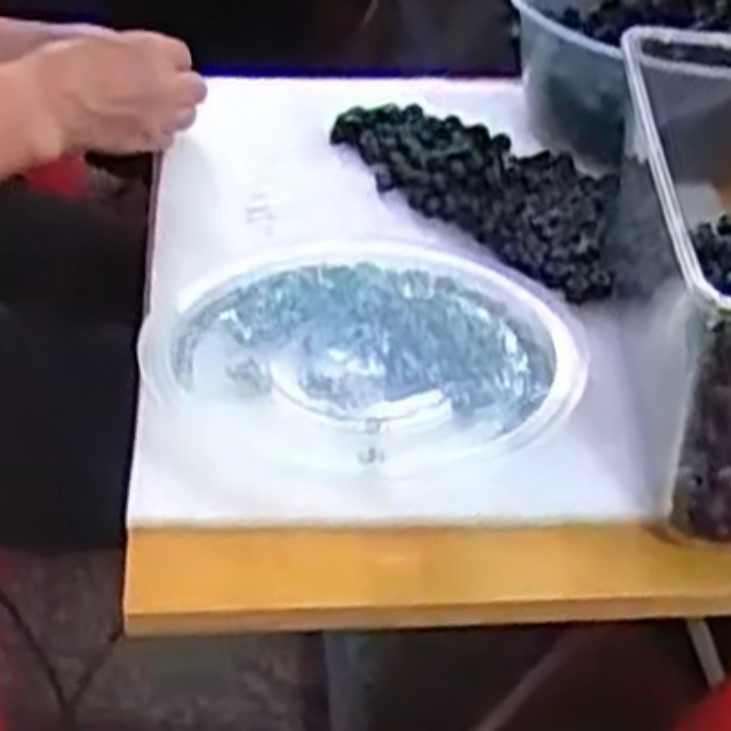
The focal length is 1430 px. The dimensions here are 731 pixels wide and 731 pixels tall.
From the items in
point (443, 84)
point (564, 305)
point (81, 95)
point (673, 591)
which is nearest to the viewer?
point (673, 591)

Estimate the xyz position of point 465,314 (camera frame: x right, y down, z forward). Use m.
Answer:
(0.057, -0.029, 0.824)

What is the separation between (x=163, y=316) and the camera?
0.790 metres

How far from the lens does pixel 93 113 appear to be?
2.985 ft

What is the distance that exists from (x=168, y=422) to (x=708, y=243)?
30.8 cm

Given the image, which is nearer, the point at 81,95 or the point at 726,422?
the point at 726,422

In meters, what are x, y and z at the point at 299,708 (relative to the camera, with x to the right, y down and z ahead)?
(-0.055, 0.287, 1.181)

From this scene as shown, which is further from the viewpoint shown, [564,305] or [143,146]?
[143,146]

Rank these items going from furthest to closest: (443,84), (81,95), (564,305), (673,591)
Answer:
(443,84) > (81,95) > (564,305) > (673,591)

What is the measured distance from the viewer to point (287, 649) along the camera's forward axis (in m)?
1.132

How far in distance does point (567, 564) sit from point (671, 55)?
1.090ft

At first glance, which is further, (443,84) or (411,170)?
(443,84)

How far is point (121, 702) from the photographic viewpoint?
1.172 metres

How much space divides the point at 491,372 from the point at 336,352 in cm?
8.6

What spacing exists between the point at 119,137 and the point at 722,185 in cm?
40.8

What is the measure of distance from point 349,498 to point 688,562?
0.550 ft

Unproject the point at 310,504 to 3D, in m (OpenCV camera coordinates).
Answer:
(-0.027, 0.069, 0.713)

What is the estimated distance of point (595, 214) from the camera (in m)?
0.898

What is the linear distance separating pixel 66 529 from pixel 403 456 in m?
0.340

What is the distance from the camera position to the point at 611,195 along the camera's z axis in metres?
0.893

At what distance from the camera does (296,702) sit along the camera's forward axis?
1.177m

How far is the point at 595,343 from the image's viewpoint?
31.87 inches

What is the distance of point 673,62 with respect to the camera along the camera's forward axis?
85.7cm
